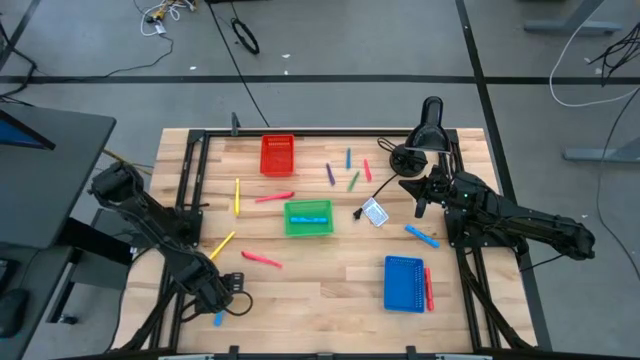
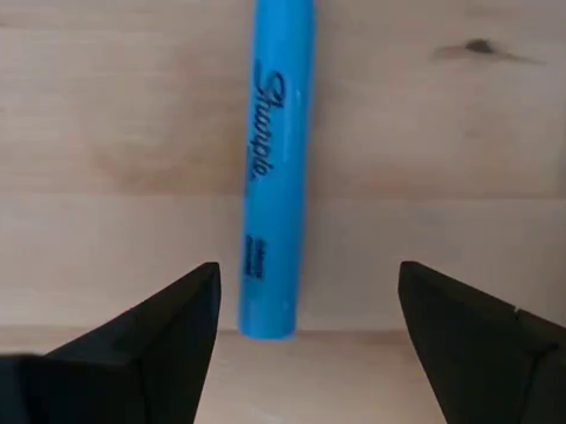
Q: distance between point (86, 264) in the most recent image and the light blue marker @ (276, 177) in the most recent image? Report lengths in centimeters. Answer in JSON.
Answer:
{"result_cm": 7.6}
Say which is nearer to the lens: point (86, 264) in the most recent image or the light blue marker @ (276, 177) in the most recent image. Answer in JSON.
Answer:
{"result": "light blue marker @ (276, 177) in the most recent image"}
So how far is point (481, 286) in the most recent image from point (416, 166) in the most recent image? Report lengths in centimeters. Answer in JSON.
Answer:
{"result_cm": 5.0}
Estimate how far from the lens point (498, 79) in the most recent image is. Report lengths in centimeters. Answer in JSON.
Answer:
{"result_cm": 12.0}
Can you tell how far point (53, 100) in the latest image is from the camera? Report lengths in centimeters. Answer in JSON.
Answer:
{"result_cm": 12.0}
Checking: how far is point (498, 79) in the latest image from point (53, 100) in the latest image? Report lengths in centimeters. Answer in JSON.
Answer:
{"result_cm": 14.0}
